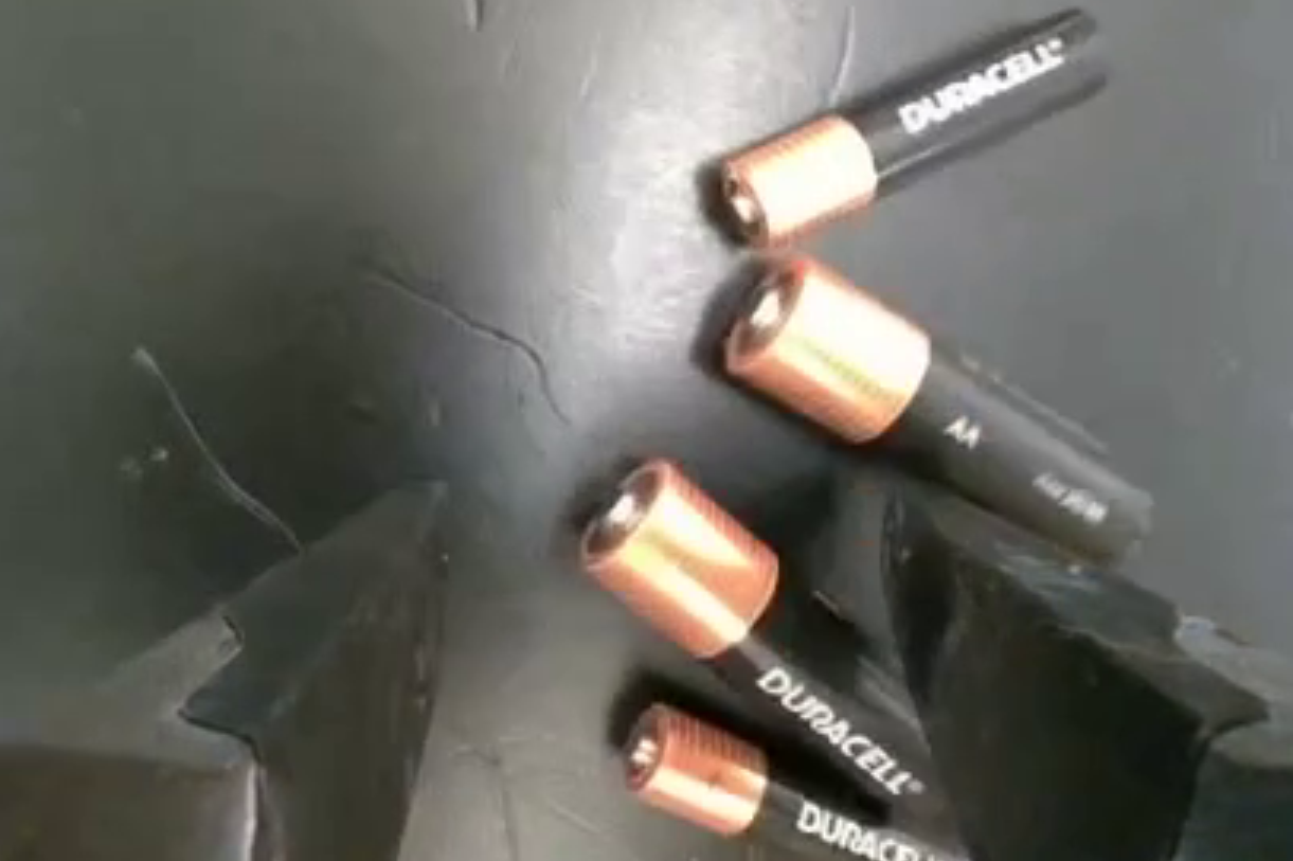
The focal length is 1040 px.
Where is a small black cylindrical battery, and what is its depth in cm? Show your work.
Position in the image: (1018, 77)
Edges: (727, 215), (1102, 40)
Size in pixels = sqrt((1102 - 727)^2 + (215 - 40)^2) = 414 px
Real size ≈ 4.6 cm
Distance = focal length * real size / size in pixels = 1040 * 4.6 / 414 = 11.6 cm
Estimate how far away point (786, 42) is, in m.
0.119
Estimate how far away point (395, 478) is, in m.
0.117
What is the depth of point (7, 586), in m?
0.111
